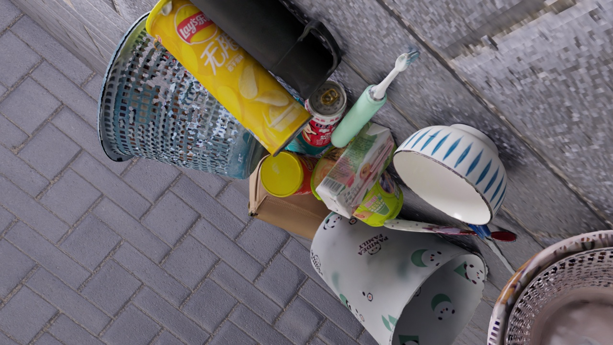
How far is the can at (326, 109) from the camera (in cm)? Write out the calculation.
Edges: (336, 82), (307, 143)
Physical size ≈ 9.4 cm
Size in the image = √((336 − 307)² + (143 − 82)²) = 68 px
Focal length ≈ 440 px
Distance from the camera = focal length × physical size / size in the image = 440 × 9.4 / 68 = 60.8 cm
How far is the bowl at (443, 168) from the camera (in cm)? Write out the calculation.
Edges: (397, 172), (506, 173)
Physical size ≈ 11.3 cm
Size in the image = √((506 − 397)² + (173 − 172)²) = 109 px
Distance from the camera = focal length × physical size / size in the image = 440 × 11.3 / 109 = 45.6 cm
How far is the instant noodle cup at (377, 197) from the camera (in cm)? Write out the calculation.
Edges: (310, 188), (400, 189)
Physical size ≈ 14.1 cm
Size in the image = √((400 − 310)² + (189 − 188)²) = 90 px
Distance from the camera = focal length × physical size / size in the image = 440 × 14.1 / 90 = 68.9 cm
